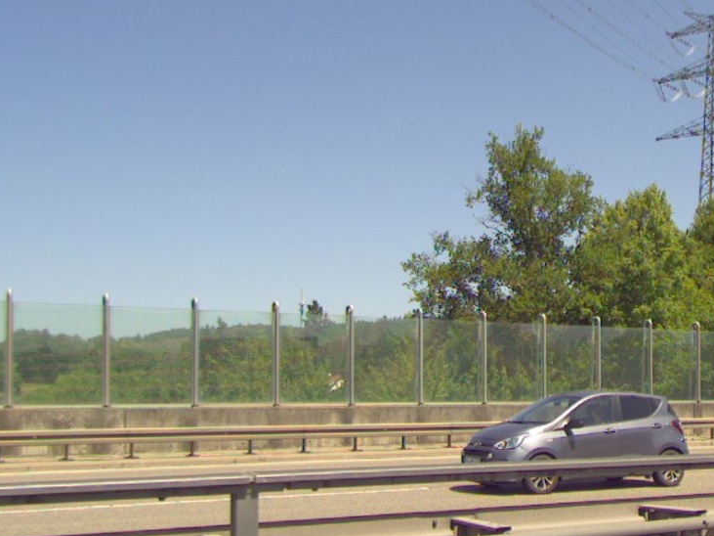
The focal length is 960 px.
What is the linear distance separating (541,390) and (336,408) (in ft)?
21.0

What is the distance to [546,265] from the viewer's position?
1940 inches

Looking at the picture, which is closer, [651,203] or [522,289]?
[522,289]

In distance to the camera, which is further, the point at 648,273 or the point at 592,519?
the point at 648,273

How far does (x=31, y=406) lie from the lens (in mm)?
22386

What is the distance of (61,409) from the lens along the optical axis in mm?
22517

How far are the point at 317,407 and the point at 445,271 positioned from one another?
29644 millimetres

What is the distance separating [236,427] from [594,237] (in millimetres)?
41302

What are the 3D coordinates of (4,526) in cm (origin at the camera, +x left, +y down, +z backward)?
(370, 266, -1070)

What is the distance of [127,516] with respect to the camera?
11.3 metres

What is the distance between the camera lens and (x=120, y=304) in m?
23.4

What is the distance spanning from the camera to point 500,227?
179 feet

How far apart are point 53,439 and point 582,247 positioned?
33.7 metres

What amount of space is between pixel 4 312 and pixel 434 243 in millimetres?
33254

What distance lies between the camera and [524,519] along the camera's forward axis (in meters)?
5.33

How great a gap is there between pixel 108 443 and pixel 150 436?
924 millimetres

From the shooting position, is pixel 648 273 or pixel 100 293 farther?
pixel 648 273

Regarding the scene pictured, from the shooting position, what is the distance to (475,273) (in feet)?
189

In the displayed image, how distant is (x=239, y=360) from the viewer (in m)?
33.2

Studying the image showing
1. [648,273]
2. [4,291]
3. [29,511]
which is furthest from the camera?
[648,273]

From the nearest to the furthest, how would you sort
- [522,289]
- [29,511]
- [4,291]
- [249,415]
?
1. [29,511]
2. [4,291]
3. [249,415]
4. [522,289]

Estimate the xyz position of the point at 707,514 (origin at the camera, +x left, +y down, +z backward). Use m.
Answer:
(-2.03, 1.36, -5.27)

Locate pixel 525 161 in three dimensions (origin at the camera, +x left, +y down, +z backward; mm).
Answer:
(-9923, -6005, -56272)
